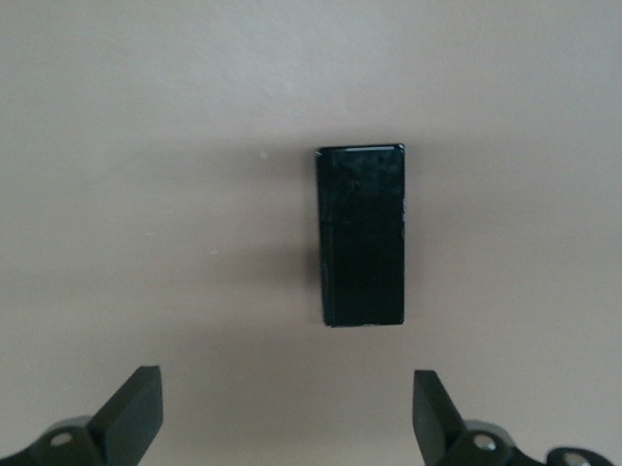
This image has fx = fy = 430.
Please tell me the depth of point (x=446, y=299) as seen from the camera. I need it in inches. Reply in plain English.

In this image, the depth of point (x=446, y=299) is roughly 15.4 in.

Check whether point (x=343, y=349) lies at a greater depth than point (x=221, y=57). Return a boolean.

True

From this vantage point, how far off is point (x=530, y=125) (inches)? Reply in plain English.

Along the camera's viewing axis, point (x=530, y=125) is 13.7 in out.

